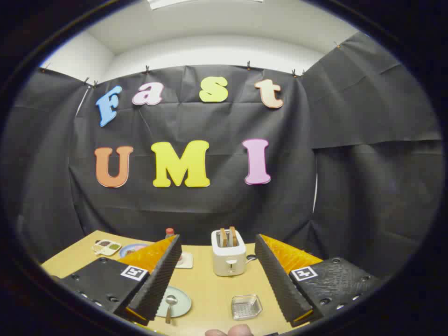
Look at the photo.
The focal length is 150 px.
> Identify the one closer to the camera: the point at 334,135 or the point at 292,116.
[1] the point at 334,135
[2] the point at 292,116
1
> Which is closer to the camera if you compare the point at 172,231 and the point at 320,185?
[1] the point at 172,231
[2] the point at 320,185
1
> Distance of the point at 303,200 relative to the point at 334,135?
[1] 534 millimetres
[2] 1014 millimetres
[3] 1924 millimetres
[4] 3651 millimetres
1
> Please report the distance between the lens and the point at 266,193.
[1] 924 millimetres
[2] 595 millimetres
1
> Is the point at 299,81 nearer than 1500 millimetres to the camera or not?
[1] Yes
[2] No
1
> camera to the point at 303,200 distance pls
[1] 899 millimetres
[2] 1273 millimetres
1
